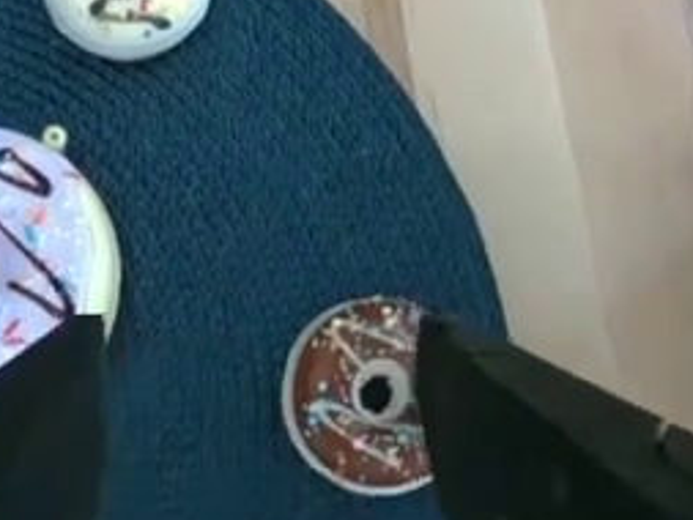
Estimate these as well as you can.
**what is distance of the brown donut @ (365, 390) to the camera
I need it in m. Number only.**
0.228

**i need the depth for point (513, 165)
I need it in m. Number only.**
0.271

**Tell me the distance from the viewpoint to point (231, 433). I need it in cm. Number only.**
23.7

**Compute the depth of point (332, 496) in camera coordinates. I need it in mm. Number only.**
237

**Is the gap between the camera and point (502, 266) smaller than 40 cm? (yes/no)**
Yes.

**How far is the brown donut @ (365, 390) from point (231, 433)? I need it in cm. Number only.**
3.8

